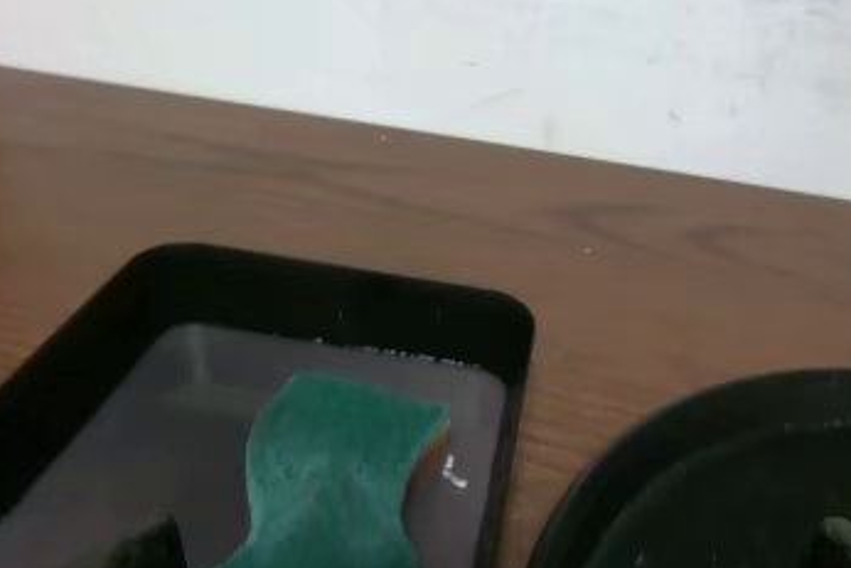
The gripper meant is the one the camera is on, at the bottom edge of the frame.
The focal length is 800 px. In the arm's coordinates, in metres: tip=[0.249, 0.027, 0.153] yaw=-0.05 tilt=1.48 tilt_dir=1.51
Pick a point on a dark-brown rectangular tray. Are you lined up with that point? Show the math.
Dark-brown rectangular tray: pixel (75, 399)
Where the gripper would land if it went straight down: below the picture
Error right in the picture ≈ -0.155 m
Error up in the picture ≈ 0.188 m
Picture right, in the arm's axes = (cos(yaw), sin(yaw)) = (cos(-0.05), sin(-0.05)) = (0.999, -0.050)
Picture up, in the arm's axes = (-sin(yaw), cos(yaw)) = (0.050, 0.999)
Move = error right × picture right + error up × picture up = -0.155 × (0.999, -0.050) + 0.188 × (0.050, 0.999) = (-0.145, 0.196) m
New position = tip + move = (0.249, 0.027) + (-0.145, 0.196) = (0.104, 0.223) m
Length of the move = √((-0.145)² + 0.196²) = 0.244 m
Lined up (within 0.02 m)? 0.244 ≥ 0.02, so no
